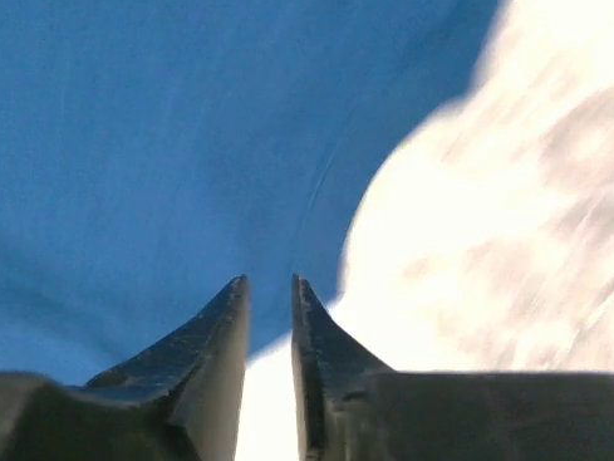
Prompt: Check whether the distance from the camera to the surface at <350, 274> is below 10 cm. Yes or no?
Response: no

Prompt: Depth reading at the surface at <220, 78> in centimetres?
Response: 22.1 cm

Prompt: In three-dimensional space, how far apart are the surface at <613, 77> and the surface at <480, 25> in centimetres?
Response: 6.7 cm

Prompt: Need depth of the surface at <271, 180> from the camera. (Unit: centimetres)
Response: 24.8 cm

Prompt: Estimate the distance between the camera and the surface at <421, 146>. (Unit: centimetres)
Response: 23.9 cm

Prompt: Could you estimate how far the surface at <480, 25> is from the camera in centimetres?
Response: 21.0 cm

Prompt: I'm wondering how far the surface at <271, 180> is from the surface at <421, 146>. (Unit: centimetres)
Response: 7.5 cm

